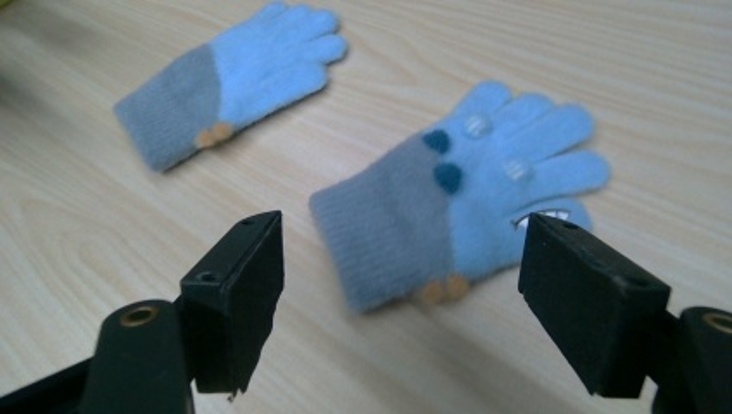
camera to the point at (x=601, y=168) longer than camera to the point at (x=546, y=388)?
yes
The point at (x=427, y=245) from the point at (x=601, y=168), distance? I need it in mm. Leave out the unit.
85
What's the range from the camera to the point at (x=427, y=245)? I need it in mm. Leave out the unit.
148
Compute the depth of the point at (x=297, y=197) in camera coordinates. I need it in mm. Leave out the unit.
182
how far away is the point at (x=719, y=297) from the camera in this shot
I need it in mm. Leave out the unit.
138
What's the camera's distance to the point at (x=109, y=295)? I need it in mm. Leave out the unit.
172
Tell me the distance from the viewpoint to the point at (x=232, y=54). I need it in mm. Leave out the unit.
217
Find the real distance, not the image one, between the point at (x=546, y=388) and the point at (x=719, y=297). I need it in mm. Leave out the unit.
74
